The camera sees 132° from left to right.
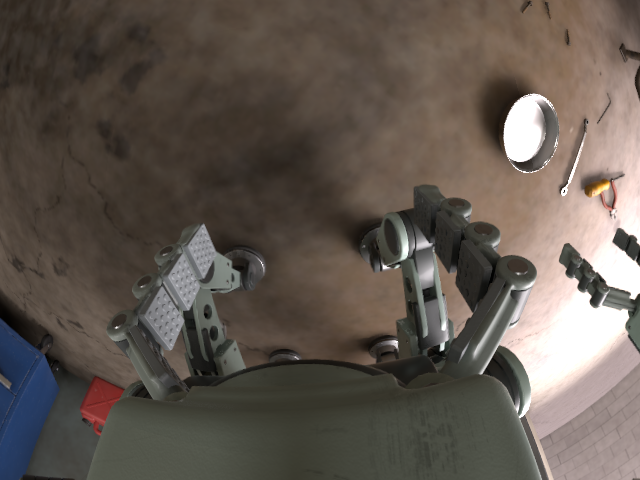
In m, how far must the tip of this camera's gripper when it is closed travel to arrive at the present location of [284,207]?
0.348

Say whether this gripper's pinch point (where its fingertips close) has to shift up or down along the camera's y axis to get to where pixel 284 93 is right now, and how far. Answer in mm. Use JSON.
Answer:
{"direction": "up", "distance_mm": 216}

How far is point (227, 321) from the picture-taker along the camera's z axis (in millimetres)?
649

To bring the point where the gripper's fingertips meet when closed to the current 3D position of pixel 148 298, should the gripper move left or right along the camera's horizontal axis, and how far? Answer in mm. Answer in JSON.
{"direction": "left", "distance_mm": 63}

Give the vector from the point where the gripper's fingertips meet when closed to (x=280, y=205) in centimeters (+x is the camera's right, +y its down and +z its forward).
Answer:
(-6.4, -5.1, 33.7)

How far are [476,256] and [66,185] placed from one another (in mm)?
731

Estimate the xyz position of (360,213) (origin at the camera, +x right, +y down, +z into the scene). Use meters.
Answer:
(0.074, -0.048, 0.499)

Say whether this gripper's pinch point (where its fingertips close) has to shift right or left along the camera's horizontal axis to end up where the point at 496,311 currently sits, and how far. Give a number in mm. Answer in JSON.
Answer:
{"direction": "right", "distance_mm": 55}

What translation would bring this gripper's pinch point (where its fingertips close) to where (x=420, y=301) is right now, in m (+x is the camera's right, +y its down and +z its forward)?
(0.131, 0.087, 0.174)

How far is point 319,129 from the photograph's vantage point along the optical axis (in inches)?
16.40

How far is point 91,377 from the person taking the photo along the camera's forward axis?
3.035ft

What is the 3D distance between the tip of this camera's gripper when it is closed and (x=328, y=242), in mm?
382

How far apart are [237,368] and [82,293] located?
2.050ft

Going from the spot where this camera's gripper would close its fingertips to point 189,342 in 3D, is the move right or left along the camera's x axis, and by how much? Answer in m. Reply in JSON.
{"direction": "left", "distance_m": 0.182}

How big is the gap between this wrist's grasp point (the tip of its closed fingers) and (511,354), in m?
0.239

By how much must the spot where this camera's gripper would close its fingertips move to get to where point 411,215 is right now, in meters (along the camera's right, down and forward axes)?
(0.114, -0.019, 0.165)

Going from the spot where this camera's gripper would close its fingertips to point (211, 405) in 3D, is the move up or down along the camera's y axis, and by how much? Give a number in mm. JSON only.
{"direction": "down", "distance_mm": 42}

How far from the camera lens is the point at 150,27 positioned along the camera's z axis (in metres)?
0.299

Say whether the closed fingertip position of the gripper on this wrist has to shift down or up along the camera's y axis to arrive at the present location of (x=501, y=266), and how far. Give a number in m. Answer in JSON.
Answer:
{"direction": "down", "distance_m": 0.019}

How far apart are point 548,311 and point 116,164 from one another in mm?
1278
